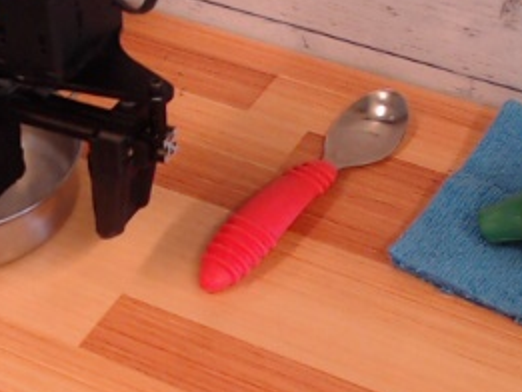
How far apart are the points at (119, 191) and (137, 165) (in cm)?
1.2
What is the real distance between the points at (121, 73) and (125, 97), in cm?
1.3
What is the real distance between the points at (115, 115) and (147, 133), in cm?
1.3
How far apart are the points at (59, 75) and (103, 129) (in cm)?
2.4
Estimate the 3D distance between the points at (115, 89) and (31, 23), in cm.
3.6
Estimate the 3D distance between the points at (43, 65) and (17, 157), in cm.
7.5
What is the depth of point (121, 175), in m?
0.437
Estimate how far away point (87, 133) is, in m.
0.444
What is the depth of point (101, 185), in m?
0.444
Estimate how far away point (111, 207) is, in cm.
45.0
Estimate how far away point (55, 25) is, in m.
0.413
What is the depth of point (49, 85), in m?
0.428
